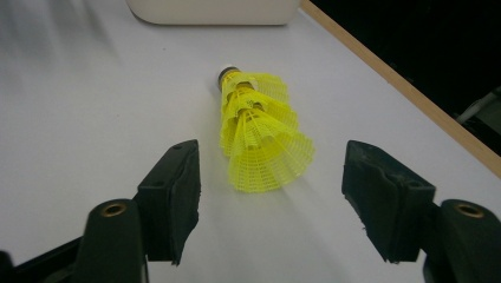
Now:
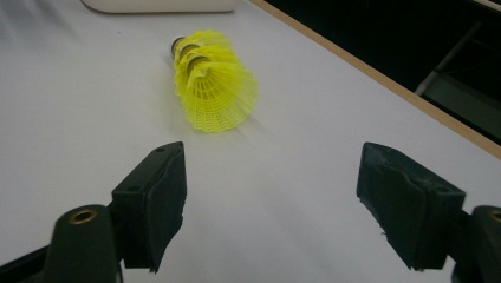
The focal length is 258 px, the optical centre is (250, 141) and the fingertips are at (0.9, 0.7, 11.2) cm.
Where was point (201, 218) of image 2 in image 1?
out of view
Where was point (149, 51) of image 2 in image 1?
[194, 75]
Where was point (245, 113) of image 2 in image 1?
[293, 175]
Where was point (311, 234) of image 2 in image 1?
out of view
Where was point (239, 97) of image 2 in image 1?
[289, 154]
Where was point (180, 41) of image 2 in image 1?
[229, 73]
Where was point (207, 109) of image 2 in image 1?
[251, 162]
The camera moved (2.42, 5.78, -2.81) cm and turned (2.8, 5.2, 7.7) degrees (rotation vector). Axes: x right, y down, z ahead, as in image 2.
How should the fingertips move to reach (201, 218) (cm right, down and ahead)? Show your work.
Match in image 1: out of view, so can't triangulate
Depth ≈ 16.9 cm
Right of the camera = (x - centre x) × depth / focal length = (201 - 250) × 16.9 / 258 = -3.2 cm
Down from the camera = (y - centre y) × depth / focal length = (218 - 141) × 16.9 / 258 = 5.0 cm
Offset = (right, down, depth) - fingertips = (-3.2, 5.0, 16.9) - (0.9, 0.7, 11.2) = (-4.1, 4.3, 5.7) cm
Between the fingers? no
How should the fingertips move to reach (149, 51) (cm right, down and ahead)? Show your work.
Match in image 1: (194, 75)
Lens distortion: small
With the camera's turn undone = (194, 75) rotated by (-2.8, -5.2, -7.7) degrees = (162, 97)
Disparity in y = 97 - 51 = 46 px
Pixels from centre = 97 - 141 = -44 px
Depth = (focal length × move down - pixels from centre × move ahead) / disparity = (258 × 5.78 - (-44) × (-2.81)) / 46 = (1491.24 - 123.64) / 46 = 1367.6 / 46 = 29.7 cm
Right of the camera = (x - centre x) × depth / focal length = (149 - 250) × 29.7 / 258 = -11.6 cm
Down from the camera = (y - centre y) × depth / focal length = (51 - 141) × 29.7 / 258 = -10.4 cm
Offset = (right, down, depth) - fingertips = (-11.6, -10.4, 29.7) - (0.9, 0.7, 11.2) = (-12.5, -11.1, 18.5) cm
Between the fingers? no
